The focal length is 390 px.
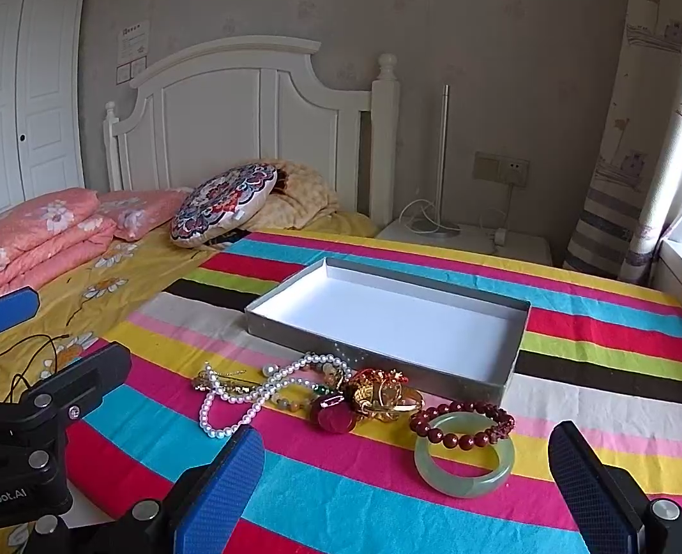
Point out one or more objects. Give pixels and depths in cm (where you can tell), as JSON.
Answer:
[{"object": "striped cloth", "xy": [405, 516], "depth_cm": 23.3}, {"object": "white pearl necklace", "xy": [252, 397]}, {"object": "dark red bead bracelet", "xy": [423, 417]}, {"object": "gold ornament", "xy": [378, 397], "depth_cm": 31.5}, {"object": "red tassel ball", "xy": [335, 417], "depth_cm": 30.3}, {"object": "pale green jade bangle", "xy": [462, 488]}]

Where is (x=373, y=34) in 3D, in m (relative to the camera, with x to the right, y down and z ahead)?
(0.071, -0.814, 1.138)

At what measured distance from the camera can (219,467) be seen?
0.088 meters

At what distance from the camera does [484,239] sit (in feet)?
3.680

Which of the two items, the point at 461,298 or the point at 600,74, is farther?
the point at 600,74

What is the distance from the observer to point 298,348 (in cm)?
41.2

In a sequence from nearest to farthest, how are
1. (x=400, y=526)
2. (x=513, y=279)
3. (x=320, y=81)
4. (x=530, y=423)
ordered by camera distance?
(x=400, y=526)
(x=530, y=423)
(x=513, y=279)
(x=320, y=81)

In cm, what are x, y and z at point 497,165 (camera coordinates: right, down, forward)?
(48.1, -36.6, 114.8)

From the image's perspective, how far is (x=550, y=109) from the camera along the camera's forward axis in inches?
39.67

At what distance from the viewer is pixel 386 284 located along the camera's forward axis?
1.718 ft

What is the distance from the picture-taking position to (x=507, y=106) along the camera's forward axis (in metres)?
1.063

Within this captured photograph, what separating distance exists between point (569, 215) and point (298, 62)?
41.37 inches

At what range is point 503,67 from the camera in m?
1.019

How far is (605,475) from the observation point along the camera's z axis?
0.066 metres

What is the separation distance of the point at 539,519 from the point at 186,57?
5.876ft

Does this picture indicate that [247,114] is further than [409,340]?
Yes

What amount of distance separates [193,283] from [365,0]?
43.62 inches

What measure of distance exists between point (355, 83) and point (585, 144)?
77.3 centimetres
